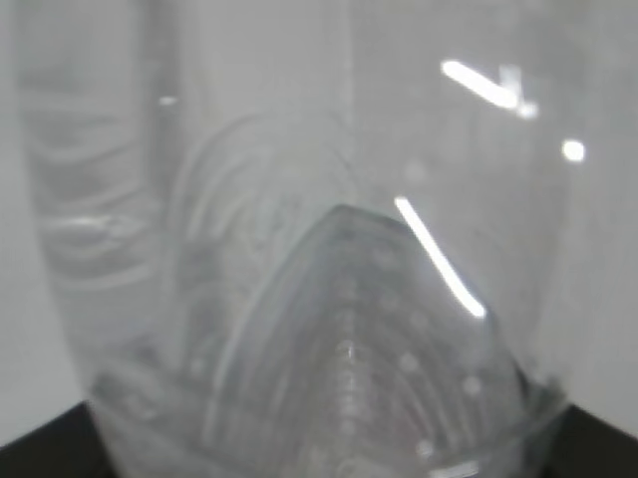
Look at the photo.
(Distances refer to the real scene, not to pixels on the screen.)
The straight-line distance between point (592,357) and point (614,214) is ten centimetres.
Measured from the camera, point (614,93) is thirty-seven centimetres away.
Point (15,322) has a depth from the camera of thirty centimetres.
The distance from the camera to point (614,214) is thirty-five centimetres.
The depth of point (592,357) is thirty-four centimetres.
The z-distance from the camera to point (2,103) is twenty-seven centimetres.
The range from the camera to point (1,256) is twenty-eight centimetres.
